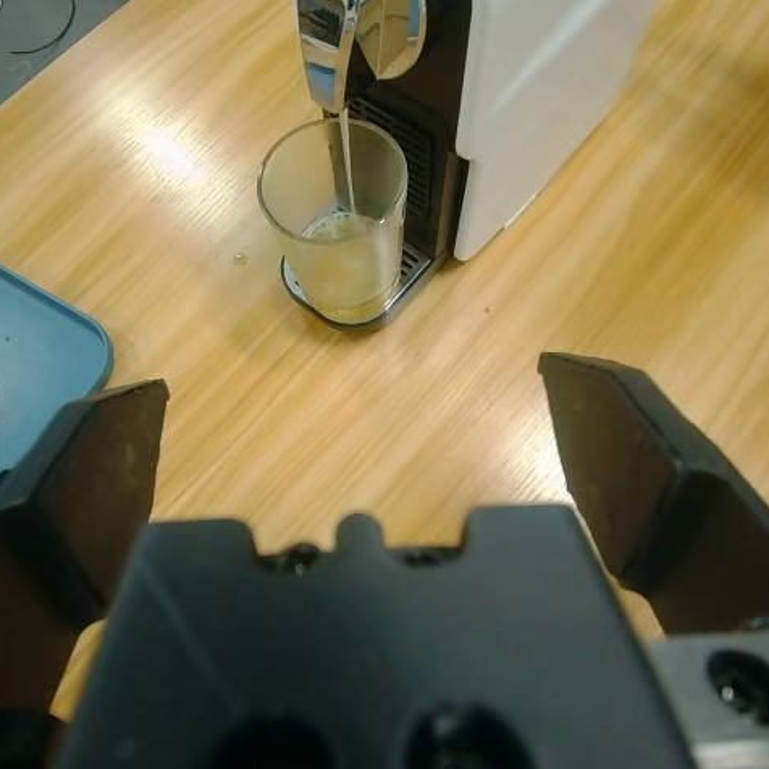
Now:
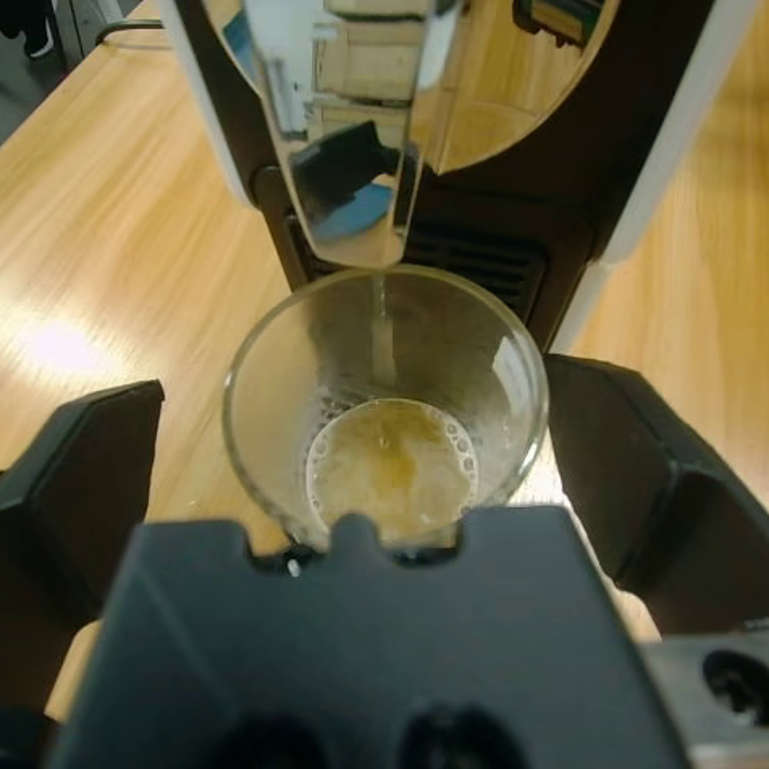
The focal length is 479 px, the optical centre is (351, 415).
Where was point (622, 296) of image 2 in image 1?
[558, 218]
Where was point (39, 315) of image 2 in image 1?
[180, 104]
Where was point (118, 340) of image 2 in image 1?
[225, 138]
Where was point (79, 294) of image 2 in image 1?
[209, 97]
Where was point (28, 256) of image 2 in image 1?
[183, 57]
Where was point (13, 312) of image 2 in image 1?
[164, 96]
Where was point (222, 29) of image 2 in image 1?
out of view
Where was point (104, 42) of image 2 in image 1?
out of view
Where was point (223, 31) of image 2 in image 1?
out of view
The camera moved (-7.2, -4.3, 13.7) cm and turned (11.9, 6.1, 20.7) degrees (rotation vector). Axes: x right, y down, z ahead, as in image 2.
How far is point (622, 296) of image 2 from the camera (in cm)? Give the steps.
Same point in image 1: (558, 218)
Lens distortion: small
With the camera's turn undone = (558, 218) rotated by (-11.9, -6.1, -20.7) degrees = (432, 284)
Disparity in x = 432 - 622 = -190 px
Pixels from centre = 432 - 351 = 81 px
Depth = (focal length * move right - pixels from centre * move ahead) / disparity = (479 * (-7.2) - 81 * 13.7) / (-190) = (-3448.8 - 1109.7) / (-190) = -4558.5 / (-190) = 24.0 cm
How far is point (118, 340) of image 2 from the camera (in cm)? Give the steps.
Same point in image 1: (225, 138)
Lens distortion: small
With the camera's turn undone = (225, 138) rotated by (-11.9, -6.1, -20.7) degrees = (112, 314)
Disparity in y = 314 - 340 = -26 px
Pixels from centre = 314 - 415 = -101 px
Depth = (focal length * move down - pixels from centre * move ahead) / disparity = (479 * (-4.3) - (-101) * 13.7) / (-26) = (-2059.7 - (-1383.7)) / (-26) = -676 / (-26) = 26.0 cm
